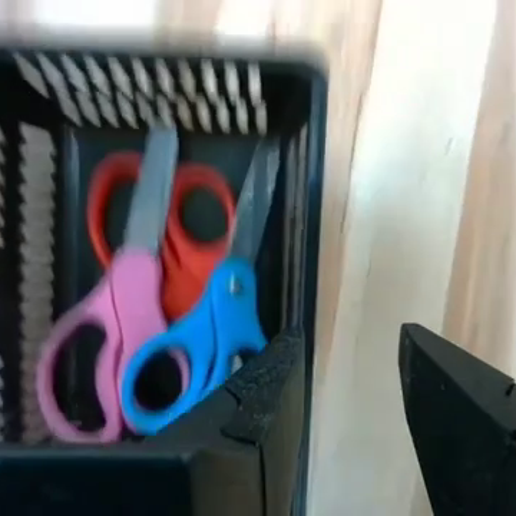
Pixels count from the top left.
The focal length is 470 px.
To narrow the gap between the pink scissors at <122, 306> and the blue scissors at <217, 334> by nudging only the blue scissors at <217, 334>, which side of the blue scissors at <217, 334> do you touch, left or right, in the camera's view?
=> right
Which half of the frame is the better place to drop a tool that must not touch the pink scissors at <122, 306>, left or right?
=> right
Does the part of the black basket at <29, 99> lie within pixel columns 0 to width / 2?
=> yes
